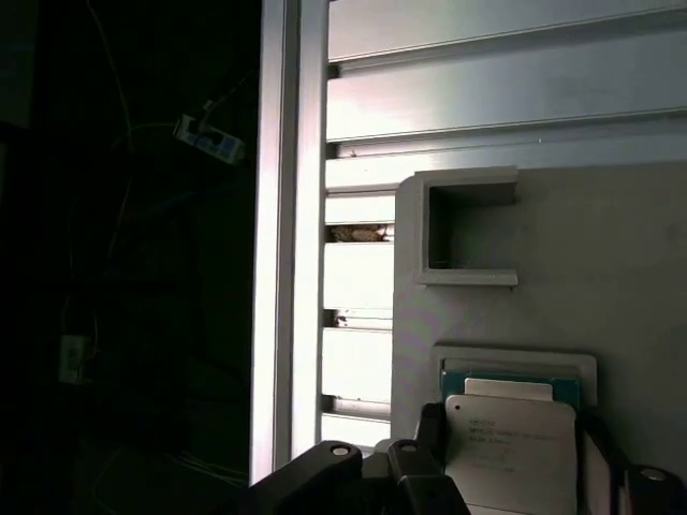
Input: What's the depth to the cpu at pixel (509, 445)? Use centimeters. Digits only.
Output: 14.0
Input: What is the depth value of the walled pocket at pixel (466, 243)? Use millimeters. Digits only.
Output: 169
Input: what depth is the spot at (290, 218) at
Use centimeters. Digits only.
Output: 20.1
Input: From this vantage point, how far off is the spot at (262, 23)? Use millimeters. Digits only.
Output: 213
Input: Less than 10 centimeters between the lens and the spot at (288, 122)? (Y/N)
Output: N
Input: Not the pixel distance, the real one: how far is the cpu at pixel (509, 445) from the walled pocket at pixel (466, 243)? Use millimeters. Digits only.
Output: 75
